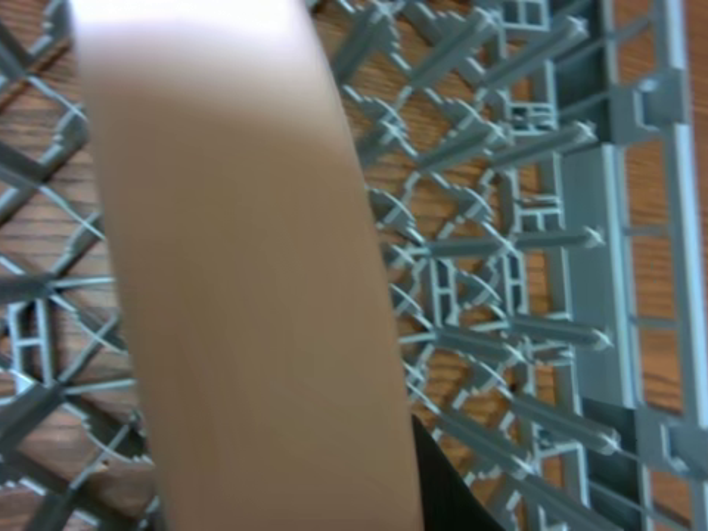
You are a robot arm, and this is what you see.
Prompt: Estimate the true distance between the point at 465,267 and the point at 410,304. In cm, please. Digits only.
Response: 4.7

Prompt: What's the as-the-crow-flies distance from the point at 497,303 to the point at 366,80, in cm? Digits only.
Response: 15.6

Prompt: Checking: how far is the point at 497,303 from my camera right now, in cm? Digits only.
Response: 29.4

